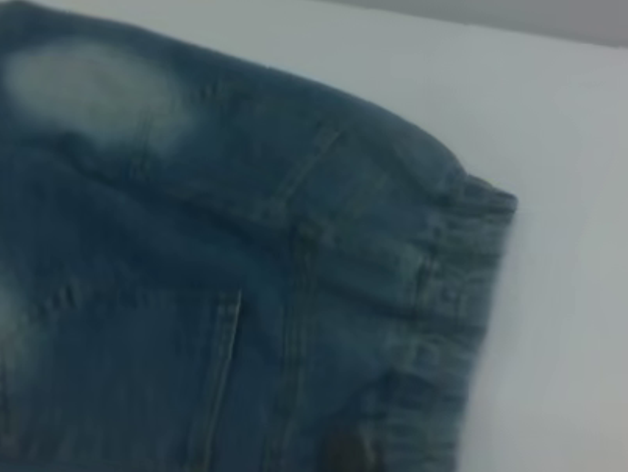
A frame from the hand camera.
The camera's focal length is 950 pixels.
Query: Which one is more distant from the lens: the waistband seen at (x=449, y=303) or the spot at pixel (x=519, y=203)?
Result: The spot at pixel (x=519, y=203).
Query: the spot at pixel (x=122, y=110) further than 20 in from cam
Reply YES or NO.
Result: YES.
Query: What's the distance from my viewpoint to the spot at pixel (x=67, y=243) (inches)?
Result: Roughly 22.2 in.
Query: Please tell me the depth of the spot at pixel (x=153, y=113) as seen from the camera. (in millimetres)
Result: Roughly 669 mm.
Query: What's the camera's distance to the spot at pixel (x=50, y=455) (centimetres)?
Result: Roughly 48.2 cm.
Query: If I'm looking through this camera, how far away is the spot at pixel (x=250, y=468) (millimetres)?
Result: Roughly 477 mm.
